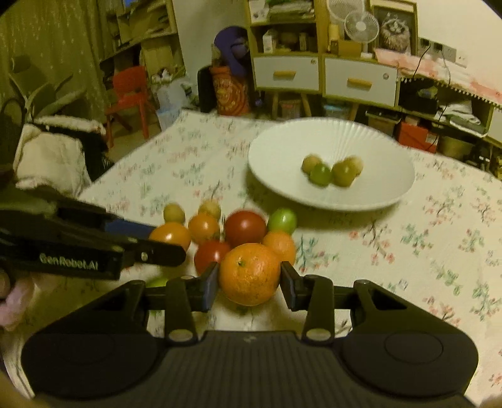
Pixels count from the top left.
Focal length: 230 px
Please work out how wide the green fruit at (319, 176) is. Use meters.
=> 0.026
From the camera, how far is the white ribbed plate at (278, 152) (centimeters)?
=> 30.6
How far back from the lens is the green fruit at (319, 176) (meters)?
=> 0.265
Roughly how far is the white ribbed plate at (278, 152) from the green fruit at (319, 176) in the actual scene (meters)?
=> 0.071
